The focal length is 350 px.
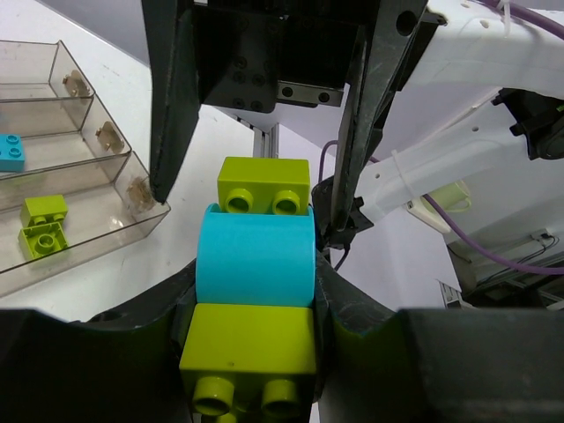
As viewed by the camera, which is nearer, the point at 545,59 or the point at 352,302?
the point at 352,302

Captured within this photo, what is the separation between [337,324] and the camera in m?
0.068

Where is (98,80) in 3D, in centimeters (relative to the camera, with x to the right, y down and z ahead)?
(-25.3, -19.1, 48.9)

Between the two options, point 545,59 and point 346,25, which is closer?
point 346,25

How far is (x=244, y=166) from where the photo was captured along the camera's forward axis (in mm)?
123

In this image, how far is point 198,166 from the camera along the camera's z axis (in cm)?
52.4

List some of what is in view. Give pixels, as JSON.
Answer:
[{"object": "cyan brick", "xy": [12, 152]}]

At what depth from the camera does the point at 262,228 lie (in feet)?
0.319

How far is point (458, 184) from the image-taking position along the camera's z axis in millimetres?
922

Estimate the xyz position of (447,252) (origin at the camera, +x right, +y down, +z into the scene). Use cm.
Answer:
(48.2, 10.6, 96.5)

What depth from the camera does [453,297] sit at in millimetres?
845

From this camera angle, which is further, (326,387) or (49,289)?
(49,289)

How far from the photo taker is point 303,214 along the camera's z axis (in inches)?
4.51

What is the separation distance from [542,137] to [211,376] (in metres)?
0.416

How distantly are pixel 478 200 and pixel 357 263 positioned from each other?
69.1cm

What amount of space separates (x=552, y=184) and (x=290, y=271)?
1.273 m

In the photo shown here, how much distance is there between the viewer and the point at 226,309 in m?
0.090

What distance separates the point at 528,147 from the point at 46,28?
62.7cm
